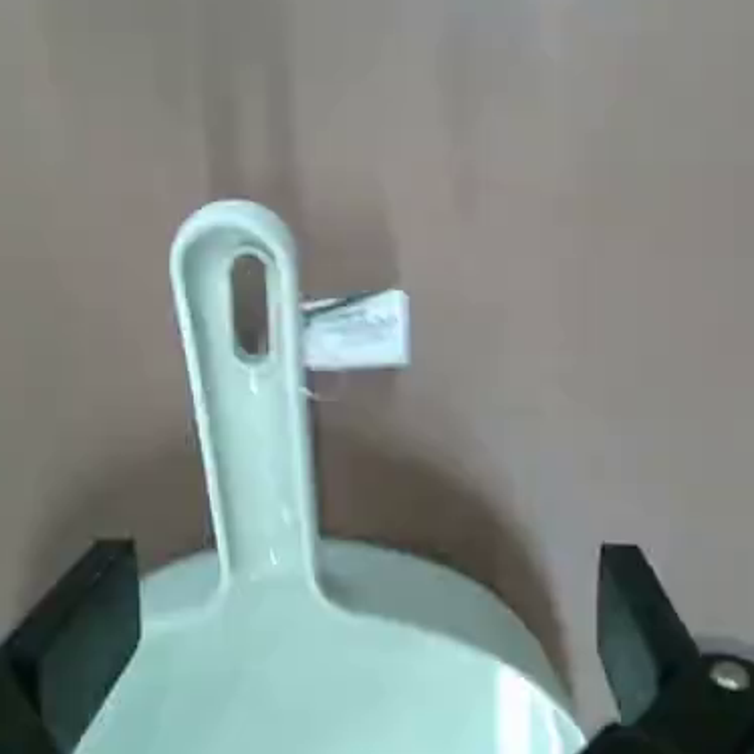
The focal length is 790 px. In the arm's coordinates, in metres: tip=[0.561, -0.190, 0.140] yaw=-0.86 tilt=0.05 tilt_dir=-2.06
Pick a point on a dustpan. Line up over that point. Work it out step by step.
Dustpan: at (297, 652)
Where the gripper would land: (392, 370)
Gap right in the picture ≈ -0.036 m
Gap up in the picture ≈ -0.103 m
Picture right, in the arm's axes = (cos(yaw), sin(yaw)) = (cos(-0.86), sin(-0.86)) = (0.652, -0.758)
Picture up, in the arm's axes = (-sin(yaw), cos(yaw)) = (0.758, 0.652)
Move = gap right · picture right + gap up · picture up = -0.036 · (0.652, -0.758) + (-0.103) · (0.758, 0.652) = (-0.102, -0.040) m
Goal = tip + move = (0.561, -0.190) + (-0.102, -0.040) = (0.459, -0.230) m
Distance to move = √((-0.102)² + (-0.040)²) = 0.110 m
Lined up before moving (within 0.02 m)? 0.110 ≥ 0.02, so no
